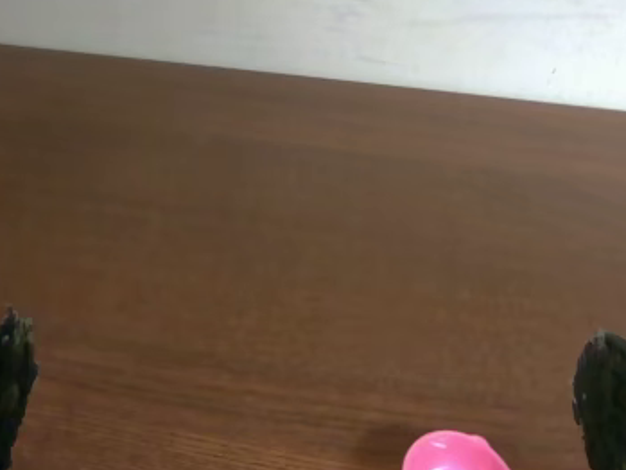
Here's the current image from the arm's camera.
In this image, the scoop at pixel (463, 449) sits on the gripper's right.
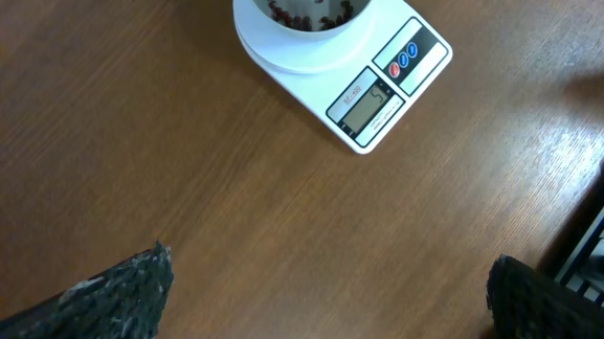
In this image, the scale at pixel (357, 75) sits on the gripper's right.
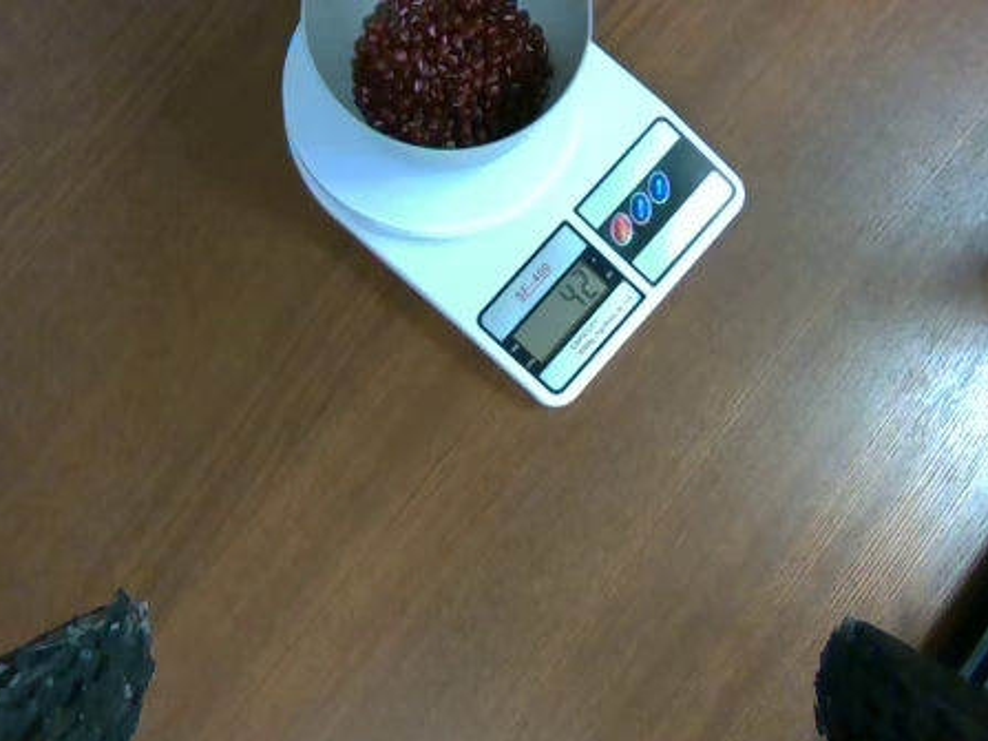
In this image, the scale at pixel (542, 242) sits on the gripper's right.
